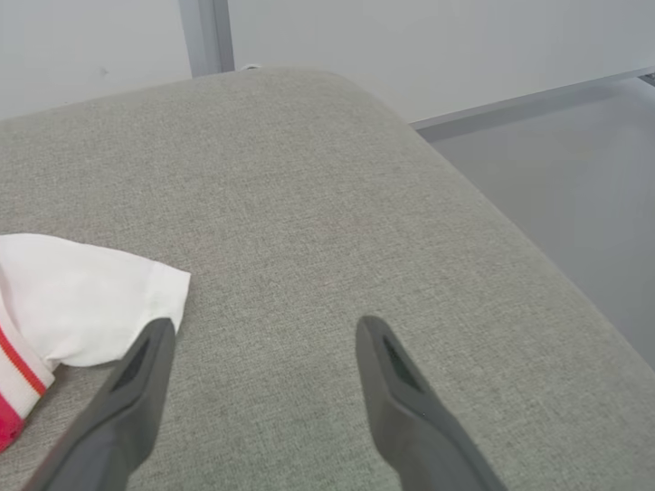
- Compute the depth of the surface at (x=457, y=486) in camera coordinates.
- 0.069 metres or so.
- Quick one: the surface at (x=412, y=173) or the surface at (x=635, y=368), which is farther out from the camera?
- It's the surface at (x=412, y=173).
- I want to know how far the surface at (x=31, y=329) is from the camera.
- Approximately 0.164 metres.
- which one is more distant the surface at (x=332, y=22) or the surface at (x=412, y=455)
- The farther one is the surface at (x=332, y=22).
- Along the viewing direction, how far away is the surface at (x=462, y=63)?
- About 0.820 metres.
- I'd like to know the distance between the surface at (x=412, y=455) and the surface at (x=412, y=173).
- The distance is about 0.239 metres.
